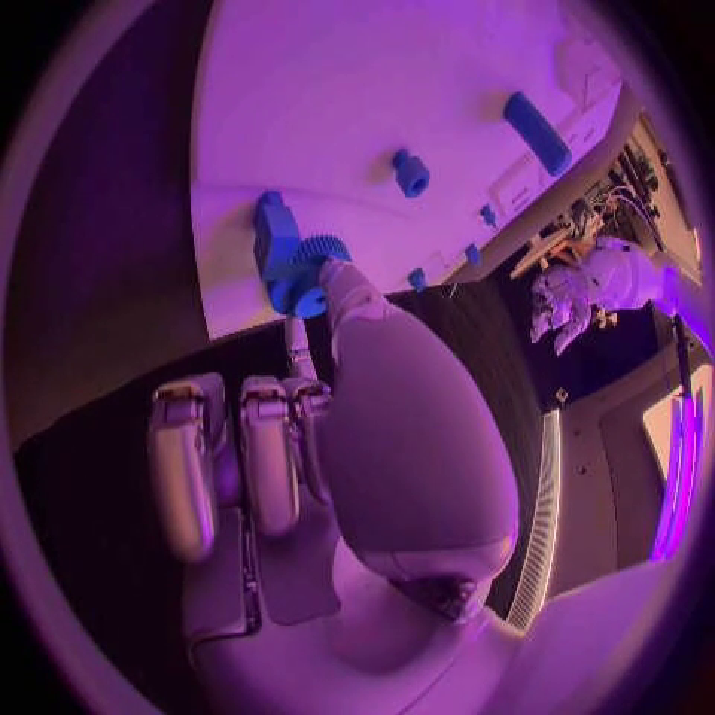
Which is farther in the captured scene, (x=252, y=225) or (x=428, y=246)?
(x=428, y=246)

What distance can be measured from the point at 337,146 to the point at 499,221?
288 mm

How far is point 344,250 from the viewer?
121 mm

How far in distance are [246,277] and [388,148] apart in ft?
0.295

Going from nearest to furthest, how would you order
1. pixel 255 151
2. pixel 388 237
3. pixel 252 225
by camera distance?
pixel 255 151, pixel 252 225, pixel 388 237

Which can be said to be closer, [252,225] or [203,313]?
[252,225]

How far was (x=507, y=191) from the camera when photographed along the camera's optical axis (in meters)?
0.137

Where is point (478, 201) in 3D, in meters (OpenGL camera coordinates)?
(0.123, 0.121, -0.150)

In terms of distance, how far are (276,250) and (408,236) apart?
0.130 metres

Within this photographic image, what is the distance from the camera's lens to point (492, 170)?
111mm

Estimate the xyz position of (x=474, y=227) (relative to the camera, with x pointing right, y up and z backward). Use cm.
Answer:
(15.0, 12.7, -20.1)

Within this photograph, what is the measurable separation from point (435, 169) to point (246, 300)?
129 mm

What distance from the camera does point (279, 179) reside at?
0.054m

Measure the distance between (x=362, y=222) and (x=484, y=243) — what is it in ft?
0.935

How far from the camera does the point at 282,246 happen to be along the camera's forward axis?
66 millimetres

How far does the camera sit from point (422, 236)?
0.554ft

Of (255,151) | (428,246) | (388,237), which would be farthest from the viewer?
(428,246)

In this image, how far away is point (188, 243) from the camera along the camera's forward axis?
0.068 m

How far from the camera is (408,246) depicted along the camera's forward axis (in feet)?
0.574

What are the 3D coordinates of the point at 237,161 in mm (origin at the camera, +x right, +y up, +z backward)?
(-33, 45, -42)

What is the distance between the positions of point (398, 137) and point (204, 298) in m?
0.117

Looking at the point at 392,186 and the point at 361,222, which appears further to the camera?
the point at 361,222

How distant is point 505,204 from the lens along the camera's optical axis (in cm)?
16.0
